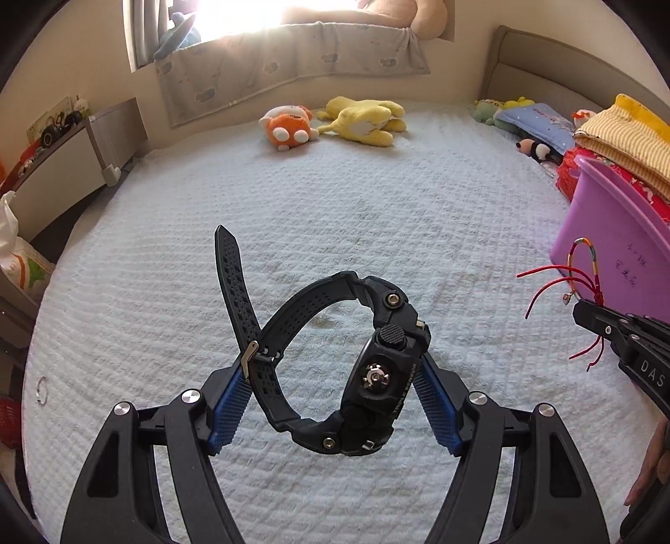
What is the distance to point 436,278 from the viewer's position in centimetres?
30.2

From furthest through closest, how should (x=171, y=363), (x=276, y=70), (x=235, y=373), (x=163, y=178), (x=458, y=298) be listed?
(x=276, y=70) > (x=163, y=178) > (x=458, y=298) > (x=171, y=363) > (x=235, y=373)

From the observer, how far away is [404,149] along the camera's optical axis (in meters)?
0.568

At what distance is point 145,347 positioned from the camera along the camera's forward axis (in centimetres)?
24.2

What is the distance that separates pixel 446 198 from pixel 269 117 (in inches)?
18.32

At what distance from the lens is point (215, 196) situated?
1.456 ft

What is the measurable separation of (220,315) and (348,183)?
320 mm

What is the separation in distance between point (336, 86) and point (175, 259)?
97.3cm

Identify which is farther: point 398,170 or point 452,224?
point 398,170

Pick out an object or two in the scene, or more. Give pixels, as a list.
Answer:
- small metal ring (41, 384)
- bedside cabinet (63, 168)

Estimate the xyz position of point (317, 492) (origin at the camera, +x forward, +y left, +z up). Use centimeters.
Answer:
(15.9, 1.5, -17.6)

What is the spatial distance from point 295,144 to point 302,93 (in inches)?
19.59

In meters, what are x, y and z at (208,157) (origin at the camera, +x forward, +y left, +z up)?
(0.586, 0.348, 0.335)

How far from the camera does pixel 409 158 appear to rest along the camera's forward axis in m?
0.529

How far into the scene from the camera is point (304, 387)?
22.5 centimetres

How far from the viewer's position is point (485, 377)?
213mm

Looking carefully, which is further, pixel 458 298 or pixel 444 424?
pixel 458 298

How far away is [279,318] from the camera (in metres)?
0.099
